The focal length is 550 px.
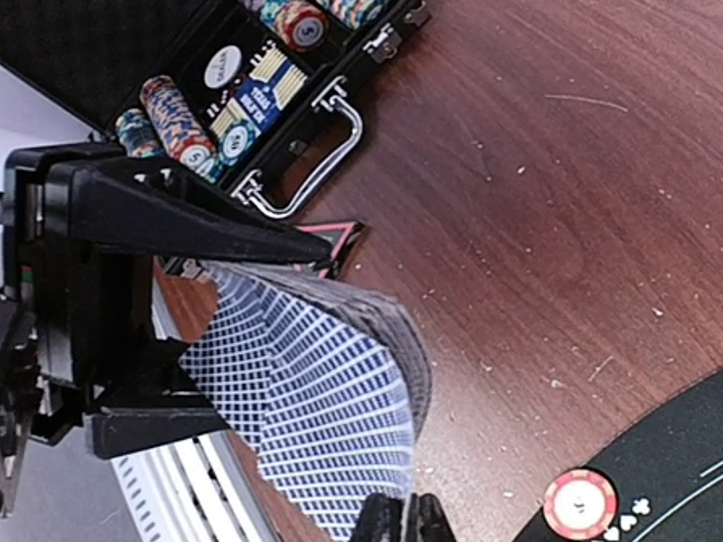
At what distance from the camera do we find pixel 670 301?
10.41 inches

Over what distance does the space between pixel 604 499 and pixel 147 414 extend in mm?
228

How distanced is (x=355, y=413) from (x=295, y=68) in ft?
1.13

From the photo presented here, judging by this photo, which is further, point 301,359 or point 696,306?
point 696,306

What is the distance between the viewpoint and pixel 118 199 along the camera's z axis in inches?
5.66

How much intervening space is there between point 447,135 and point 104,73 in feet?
1.21

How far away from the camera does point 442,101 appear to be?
368mm

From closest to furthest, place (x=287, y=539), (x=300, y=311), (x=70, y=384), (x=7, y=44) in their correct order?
(x=300, y=311) → (x=70, y=384) → (x=287, y=539) → (x=7, y=44)

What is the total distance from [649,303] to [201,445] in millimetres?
339

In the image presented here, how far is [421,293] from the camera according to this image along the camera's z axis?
0.34 metres

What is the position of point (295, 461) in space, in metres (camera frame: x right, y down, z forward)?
(-0.018, 0.052, 0.143)

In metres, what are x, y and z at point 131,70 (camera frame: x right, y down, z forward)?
(-0.240, -0.201, 0.507)

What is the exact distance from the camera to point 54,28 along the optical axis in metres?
0.45

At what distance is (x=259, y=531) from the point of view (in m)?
0.37

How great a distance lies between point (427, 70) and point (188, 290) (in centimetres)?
26.7

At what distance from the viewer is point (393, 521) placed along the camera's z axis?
0.277 ft

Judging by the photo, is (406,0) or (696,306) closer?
(696,306)

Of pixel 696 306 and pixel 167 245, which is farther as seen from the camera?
pixel 696 306

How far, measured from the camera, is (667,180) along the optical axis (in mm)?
278

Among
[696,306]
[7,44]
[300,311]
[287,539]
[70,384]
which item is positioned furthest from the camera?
[7,44]

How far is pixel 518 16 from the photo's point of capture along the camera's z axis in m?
0.35

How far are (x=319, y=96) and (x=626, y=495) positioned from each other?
33.1cm

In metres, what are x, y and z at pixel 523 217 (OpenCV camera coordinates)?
(0.097, -0.031, 0.320)
